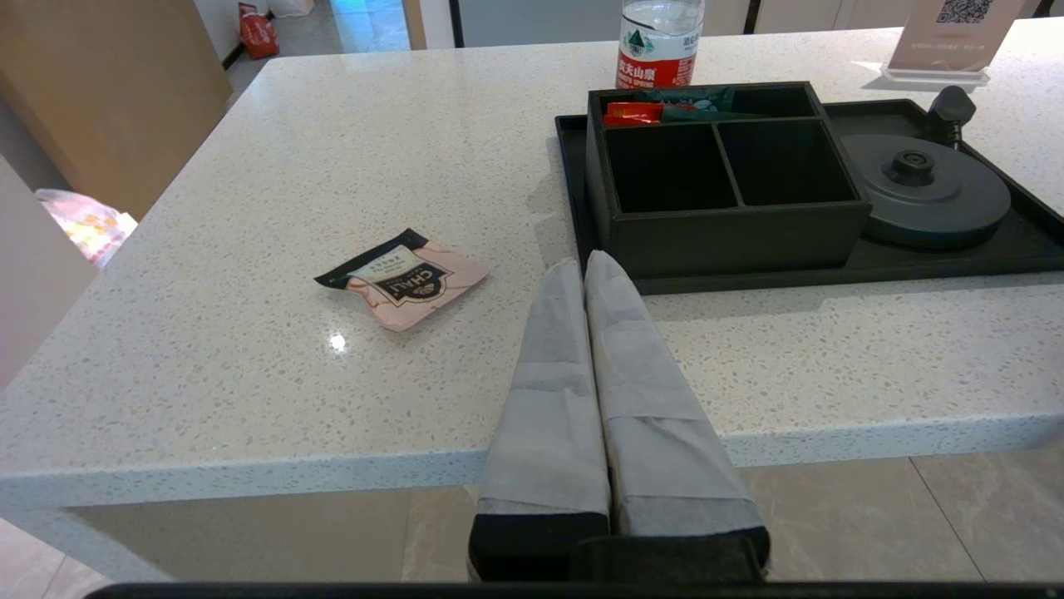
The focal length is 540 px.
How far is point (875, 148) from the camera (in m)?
0.445
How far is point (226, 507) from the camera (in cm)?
39.4
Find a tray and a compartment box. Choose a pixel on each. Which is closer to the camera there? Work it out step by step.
Tray: at (1025, 246), depth ≈ 38.8 cm
Compartment box: at (726, 196), depth ≈ 33.9 cm
Depths: 33.9 < 38.8
Closer to the camera: compartment box
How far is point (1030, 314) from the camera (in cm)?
34.8
